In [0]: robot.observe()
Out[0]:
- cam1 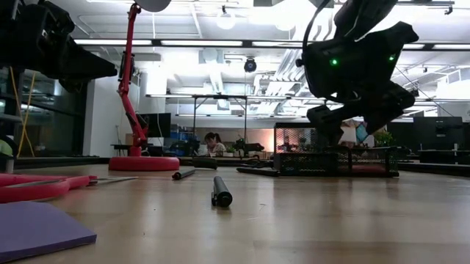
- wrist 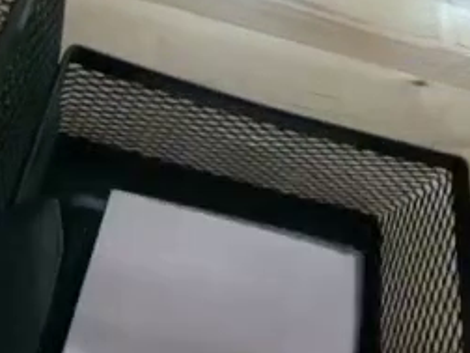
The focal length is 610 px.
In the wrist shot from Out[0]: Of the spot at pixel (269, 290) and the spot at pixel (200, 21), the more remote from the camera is the spot at pixel (200, 21).
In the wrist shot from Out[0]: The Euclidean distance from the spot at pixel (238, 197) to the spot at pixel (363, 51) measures 9.1 cm.
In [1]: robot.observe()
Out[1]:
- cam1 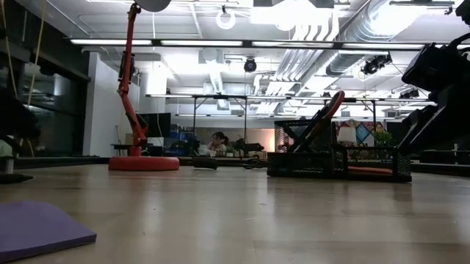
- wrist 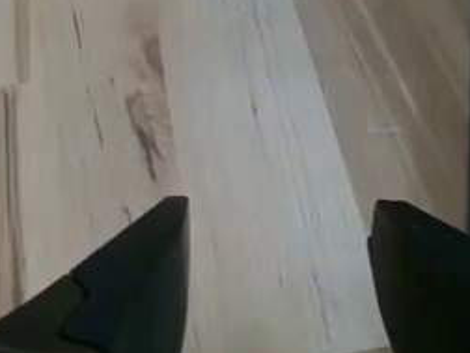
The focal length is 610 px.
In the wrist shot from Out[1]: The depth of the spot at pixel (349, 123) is 16.5 cm.
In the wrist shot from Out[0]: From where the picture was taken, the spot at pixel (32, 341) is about 9.8 cm away.
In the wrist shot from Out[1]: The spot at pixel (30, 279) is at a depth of 16.3 cm.
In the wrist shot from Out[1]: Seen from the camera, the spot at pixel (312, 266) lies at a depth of 15.1 cm.
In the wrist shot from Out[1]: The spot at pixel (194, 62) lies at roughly 18.4 cm from the camera.
